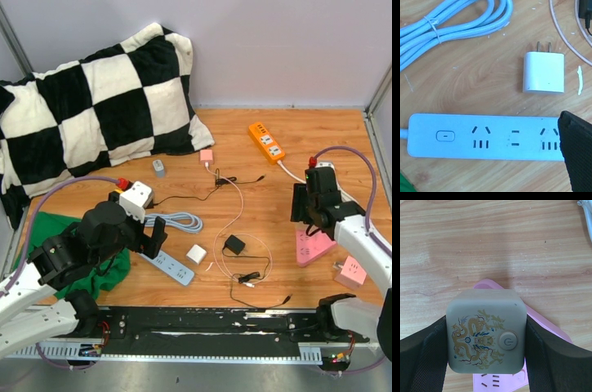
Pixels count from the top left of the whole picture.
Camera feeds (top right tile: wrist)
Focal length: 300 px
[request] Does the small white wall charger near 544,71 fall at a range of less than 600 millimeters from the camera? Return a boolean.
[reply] True
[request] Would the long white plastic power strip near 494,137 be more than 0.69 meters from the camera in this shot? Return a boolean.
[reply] False
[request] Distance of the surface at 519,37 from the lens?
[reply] Maybe 35.3 centimeters.
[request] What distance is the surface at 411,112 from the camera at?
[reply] Looks like 32.8 centimeters.
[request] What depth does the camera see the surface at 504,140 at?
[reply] 31.1 centimeters, roughly.
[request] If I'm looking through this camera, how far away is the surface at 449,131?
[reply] 30.4 centimeters, roughly.
